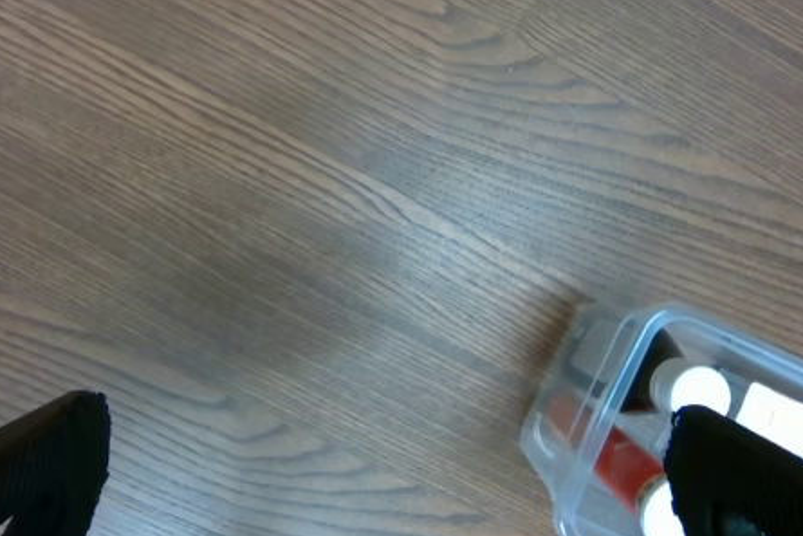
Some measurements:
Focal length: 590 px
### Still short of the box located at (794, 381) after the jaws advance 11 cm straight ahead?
yes

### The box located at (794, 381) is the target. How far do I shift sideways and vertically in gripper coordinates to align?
You'd move 28.1 cm right and 20.4 cm down.

